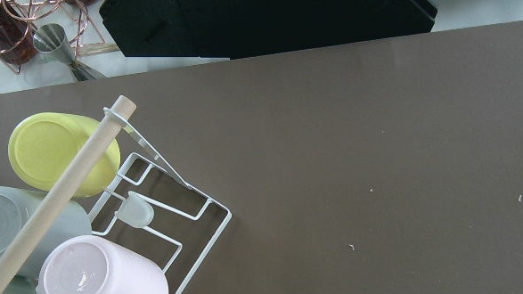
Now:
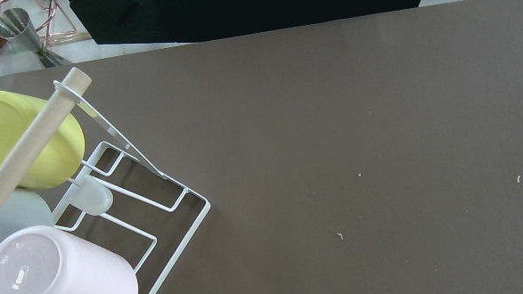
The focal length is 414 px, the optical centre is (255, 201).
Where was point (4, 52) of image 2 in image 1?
[35, 61]
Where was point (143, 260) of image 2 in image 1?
[169, 264]
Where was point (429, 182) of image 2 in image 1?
[436, 199]
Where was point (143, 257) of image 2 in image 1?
[169, 261]
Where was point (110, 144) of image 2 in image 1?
[139, 155]
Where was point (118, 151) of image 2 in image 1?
[147, 162]
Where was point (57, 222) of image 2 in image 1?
[92, 227]
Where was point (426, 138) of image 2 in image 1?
[434, 157]
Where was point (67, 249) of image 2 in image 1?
[113, 258]
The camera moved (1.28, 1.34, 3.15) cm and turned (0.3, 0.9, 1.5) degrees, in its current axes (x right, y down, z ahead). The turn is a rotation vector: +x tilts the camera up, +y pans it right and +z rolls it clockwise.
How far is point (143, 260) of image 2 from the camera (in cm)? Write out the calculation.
In image 1: (169, 264)
Lens distortion: small
Corrected for the turn = (169, 264) rotated by (-0.3, -0.9, -1.5) degrees = (164, 269)
Shift in x = 164 - 143 = 21 px
Pixels from centre = 164 - 255 = -91 px
Depth = (focal length * move right - pixels from centre * move ahead) / shift = (414 * 1.28 - (-91) * 3.15) / 21 = (529.92 - (-286.65)) / 21 = 816.57 / 21 = 38.9 cm
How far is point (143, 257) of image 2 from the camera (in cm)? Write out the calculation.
In image 1: (169, 261)
Lens distortion: small
Corrected for the turn = (169, 261) rotated by (-0.3, -0.9, -1.5) degrees = (164, 266)
Shift in x = 164 - 143 = 21 px
Pixels from centre = 164 - 255 = -91 px
Depth = (focal length * move right - pixels from centre * move ahead) / shift = (414 * 1.28 - (-91) * 3.15) / 21 = (529.92 - (-286.65)) / 21 = 816.57 / 21 = 38.9 cm
